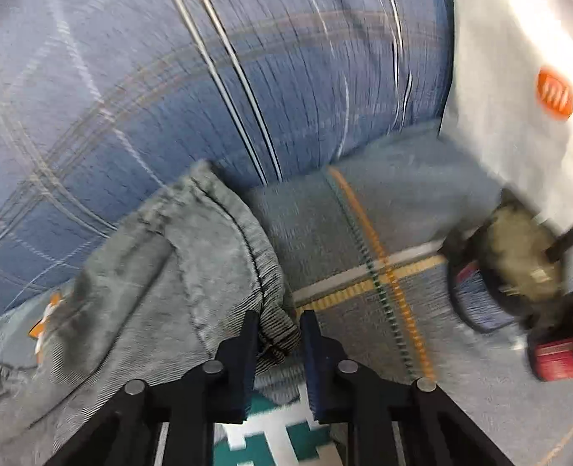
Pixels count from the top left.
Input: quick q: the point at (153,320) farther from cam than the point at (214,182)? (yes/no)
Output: no
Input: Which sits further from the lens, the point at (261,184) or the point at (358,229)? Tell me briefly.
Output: The point at (261,184), I'd say.
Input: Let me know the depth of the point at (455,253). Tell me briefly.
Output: Roughly 13.5 cm.
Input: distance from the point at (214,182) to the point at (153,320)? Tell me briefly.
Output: About 10.9 cm.
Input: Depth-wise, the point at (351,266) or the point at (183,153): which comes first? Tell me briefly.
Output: Going with the point at (351,266).
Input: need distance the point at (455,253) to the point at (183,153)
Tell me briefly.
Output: Somewhere around 20.2 cm.
